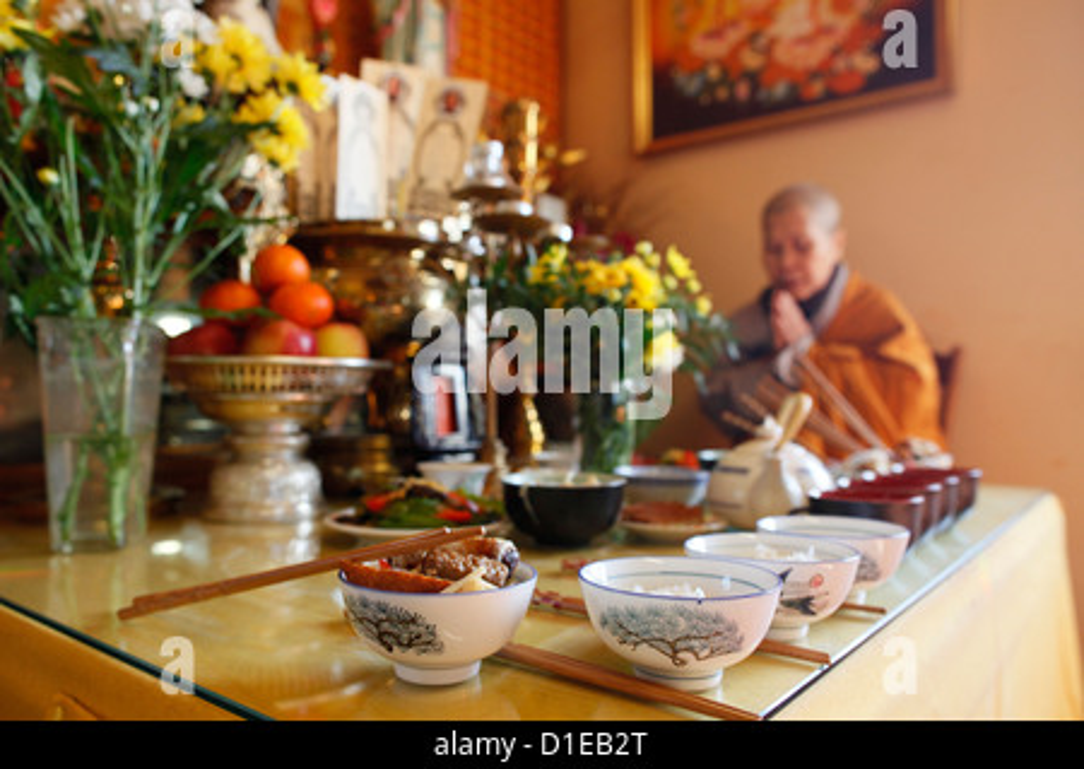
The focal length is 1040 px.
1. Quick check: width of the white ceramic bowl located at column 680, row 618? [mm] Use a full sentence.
The white ceramic bowl located at column 680, row 618 has a width of 100 mm.
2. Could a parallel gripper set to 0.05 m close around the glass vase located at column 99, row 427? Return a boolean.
False
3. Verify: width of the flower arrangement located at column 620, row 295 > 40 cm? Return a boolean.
False
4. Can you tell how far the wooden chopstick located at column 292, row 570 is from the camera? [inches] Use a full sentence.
Relative to the camera, the wooden chopstick located at column 292, row 570 sits at a depth of 25.2 in.
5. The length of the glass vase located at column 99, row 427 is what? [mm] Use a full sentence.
The real-world length of the glass vase located at column 99, row 427 comes to approximately 199 mm.
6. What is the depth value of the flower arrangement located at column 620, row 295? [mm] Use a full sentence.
The distance from the camera to the flower arrangement located at column 620, row 295 is 1156 mm.
